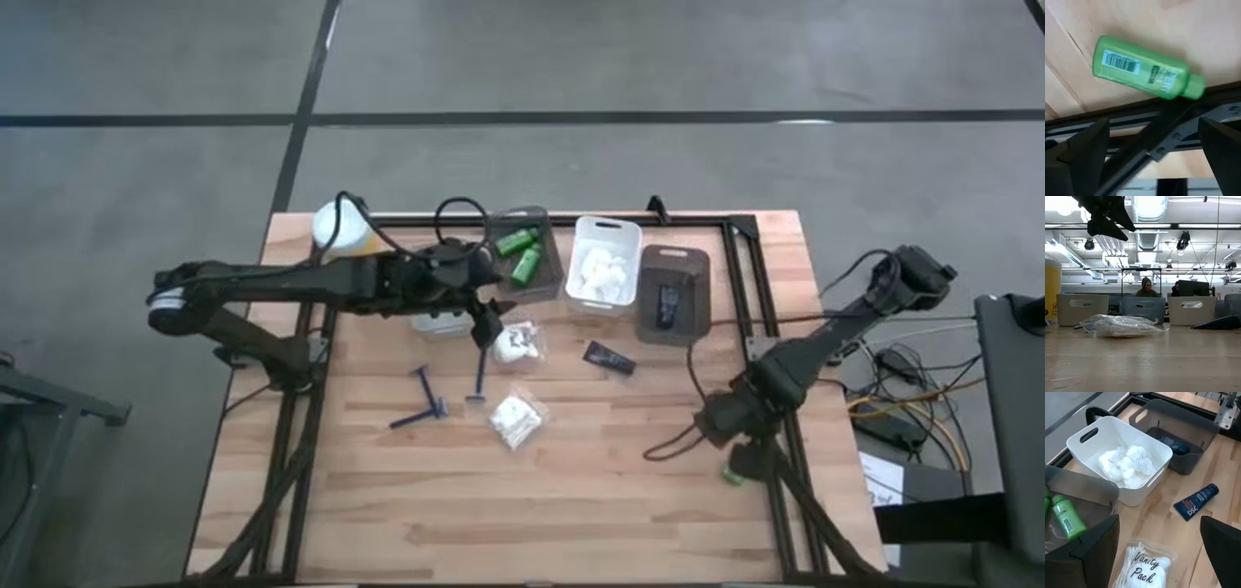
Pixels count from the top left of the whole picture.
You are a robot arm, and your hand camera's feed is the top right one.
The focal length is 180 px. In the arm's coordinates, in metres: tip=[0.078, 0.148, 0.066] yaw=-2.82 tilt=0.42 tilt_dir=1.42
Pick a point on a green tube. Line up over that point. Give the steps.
Green tube: pixel (1144, 68)
Spot straight below the gripper: (1166, 75)
Gap right in the picture ≈ -0.018 m
Gap up in the picture ≈ 0.005 m
Picture right, in the arm's axes = (cos(yaw), sin(yaw)) = (cos(-2.82), sin(-2.82)) = (-0.949, -0.316)
Picture up, in the arm's axes = (-sin(yaw), cos(yaw)) = (0.316, -0.949)
Move = gap right × picture right + gap up × picture up = -0.018 × (-0.949, -0.316) + 0.005 × (0.316, -0.949) = (0.019, 0.001) m
New position = tip + move = (0.078, 0.148) + (0.019, 0.001) = (0.097, 0.149) m
Length of the move = √(0.019² + 0.001²) = 0.019 m
Lined up to begin with (within 0.02 m)? 0.019 < 0.02, so yes
